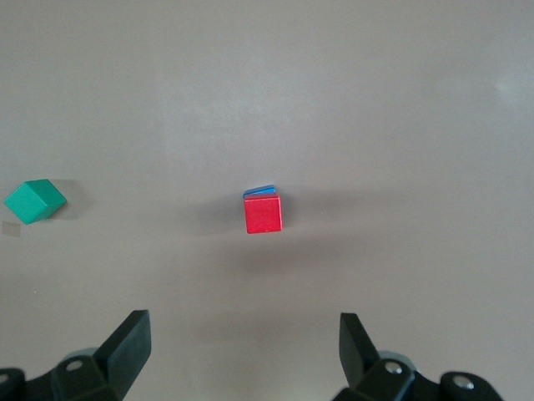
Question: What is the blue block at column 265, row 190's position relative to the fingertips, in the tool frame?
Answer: 9 millimetres right / 39 millimetres up / 340 millimetres forward

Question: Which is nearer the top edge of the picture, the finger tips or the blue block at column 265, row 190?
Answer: the blue block at column 265, row 190

